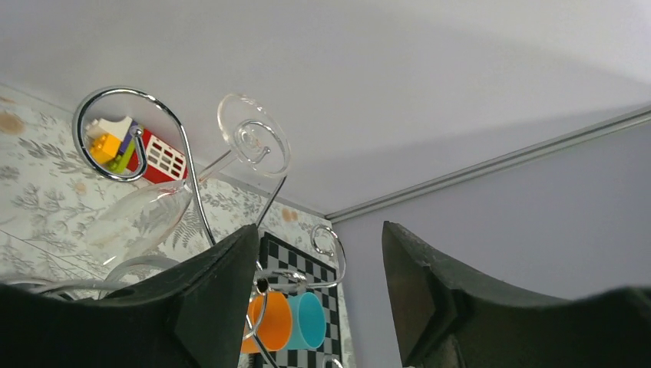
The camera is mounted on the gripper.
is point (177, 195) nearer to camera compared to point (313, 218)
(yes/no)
yes
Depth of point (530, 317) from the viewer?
4.4 cm
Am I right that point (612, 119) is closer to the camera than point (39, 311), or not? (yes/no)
no
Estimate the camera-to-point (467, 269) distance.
9.1 cm
